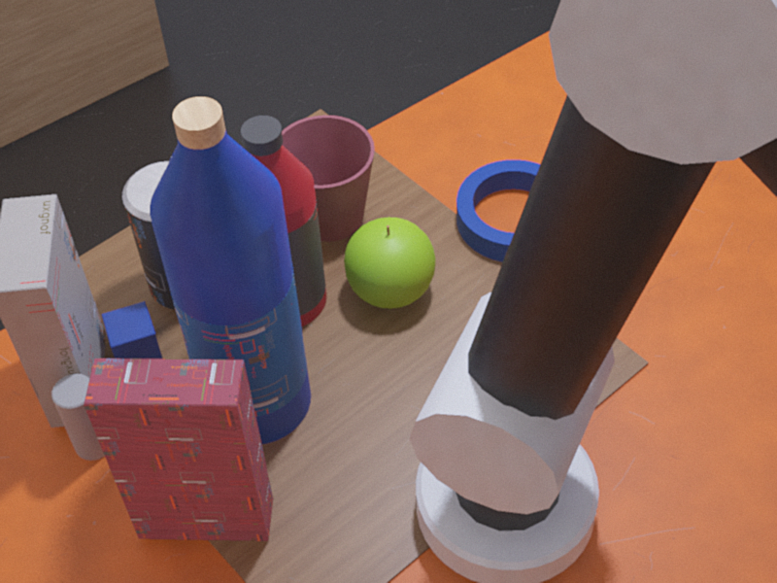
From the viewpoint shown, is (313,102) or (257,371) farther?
(313,102)

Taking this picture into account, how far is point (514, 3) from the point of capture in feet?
8.601

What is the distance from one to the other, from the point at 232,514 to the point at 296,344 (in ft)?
0.434

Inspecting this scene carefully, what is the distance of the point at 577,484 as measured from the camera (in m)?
0.882

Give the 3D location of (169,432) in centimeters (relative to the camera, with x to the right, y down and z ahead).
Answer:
(-14.3, 9.2, 78.7)

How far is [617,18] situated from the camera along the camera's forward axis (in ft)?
1.546

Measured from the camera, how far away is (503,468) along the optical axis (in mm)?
760

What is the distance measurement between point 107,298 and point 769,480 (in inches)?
22.39

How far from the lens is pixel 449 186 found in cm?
112.9

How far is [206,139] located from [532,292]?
0.228 meters

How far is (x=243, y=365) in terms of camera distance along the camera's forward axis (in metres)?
0.782

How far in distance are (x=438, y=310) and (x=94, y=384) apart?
0.350m

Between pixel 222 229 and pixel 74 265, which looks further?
pixel 74 265

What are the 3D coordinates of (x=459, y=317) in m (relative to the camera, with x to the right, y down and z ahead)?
(0.061, 0.022, 1.027)

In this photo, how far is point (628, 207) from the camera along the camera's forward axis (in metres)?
0.569

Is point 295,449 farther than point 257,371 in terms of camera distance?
Yes

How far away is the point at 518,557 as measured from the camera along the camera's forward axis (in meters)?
0.847
